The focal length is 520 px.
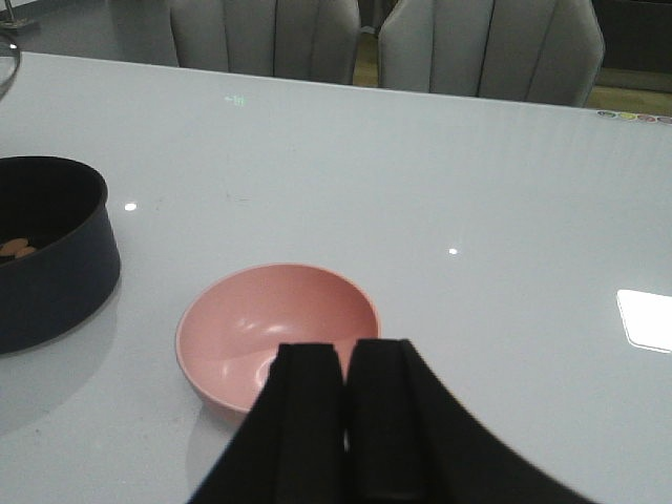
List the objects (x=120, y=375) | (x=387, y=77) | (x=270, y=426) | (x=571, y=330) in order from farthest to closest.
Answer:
(x=387, y=77), (x=571, y=330), (x=120, y=375), (x=270, y=426)

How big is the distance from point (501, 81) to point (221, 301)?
1.055 m

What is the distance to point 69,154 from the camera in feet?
2.168

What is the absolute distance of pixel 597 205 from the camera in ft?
1.916

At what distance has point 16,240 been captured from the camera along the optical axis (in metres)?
0.493

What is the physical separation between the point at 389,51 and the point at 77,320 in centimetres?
96.0

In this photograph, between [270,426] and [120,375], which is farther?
[120,375]

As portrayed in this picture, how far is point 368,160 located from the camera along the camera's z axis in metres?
0.664

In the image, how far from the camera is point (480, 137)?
2.377 ft

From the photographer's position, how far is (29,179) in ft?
1.557

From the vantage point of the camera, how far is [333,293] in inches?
15.28

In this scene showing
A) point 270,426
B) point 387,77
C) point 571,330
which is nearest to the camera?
point 270,426

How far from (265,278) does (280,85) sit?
56.4cm

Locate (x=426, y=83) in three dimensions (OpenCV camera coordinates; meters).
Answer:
(0.224, -0.374, 1.240)

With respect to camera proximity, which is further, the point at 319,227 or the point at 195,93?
the point at 195,93

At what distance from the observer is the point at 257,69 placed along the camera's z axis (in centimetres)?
139.1

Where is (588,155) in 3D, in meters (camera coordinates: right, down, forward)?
(0.334, -0.110, 0.681)

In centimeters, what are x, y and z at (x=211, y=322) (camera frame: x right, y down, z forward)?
(-8.6, 5.9, 36.6)

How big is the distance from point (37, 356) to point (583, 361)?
1.362 feet

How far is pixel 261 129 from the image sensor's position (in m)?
0.732

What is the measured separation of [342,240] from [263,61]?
3.286 feet

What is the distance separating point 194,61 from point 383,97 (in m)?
0.697
